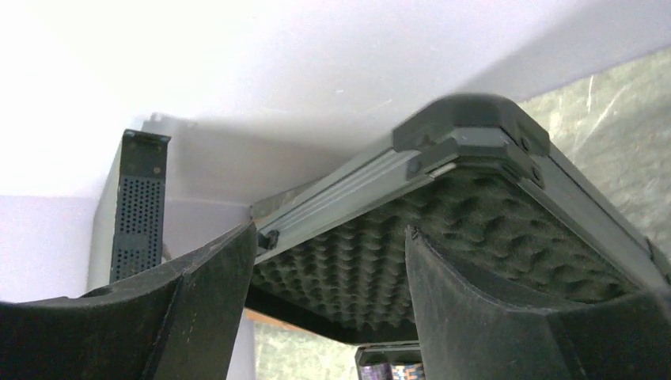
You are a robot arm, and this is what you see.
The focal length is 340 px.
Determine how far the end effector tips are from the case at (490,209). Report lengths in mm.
92 mm.
